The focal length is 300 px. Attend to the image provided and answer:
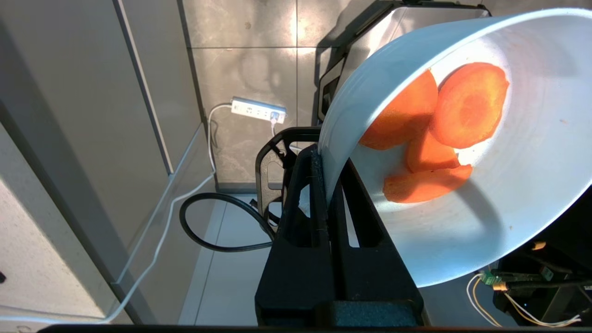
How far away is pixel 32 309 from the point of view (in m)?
0.485

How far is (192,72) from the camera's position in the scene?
1.093 m

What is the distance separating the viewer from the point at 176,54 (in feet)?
2.844

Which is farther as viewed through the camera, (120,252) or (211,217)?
(211,217)

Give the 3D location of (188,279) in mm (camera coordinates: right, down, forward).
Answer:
(-340, 345, 941)

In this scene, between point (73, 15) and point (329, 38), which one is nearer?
point (73, 15)

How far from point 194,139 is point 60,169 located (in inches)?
23.06

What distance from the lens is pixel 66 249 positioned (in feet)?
1.375

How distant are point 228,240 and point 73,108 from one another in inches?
29.91

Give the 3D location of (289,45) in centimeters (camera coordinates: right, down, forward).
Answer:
(-2.4, -43.3, 103.7)

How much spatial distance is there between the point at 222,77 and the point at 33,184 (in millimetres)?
822

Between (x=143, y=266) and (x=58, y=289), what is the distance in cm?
20.9

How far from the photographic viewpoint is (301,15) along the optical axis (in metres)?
0.979

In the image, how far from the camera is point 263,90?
113.4cm

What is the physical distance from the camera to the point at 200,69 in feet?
3.564

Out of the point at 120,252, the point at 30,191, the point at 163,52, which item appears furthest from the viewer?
the point at 163,52

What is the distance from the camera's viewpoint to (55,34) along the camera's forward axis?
426 millimetres

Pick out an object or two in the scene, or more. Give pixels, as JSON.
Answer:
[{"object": "flat orange carrot scraps", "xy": [434, 134]}, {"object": "small white deep-sided dish", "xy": [485, 194]}]
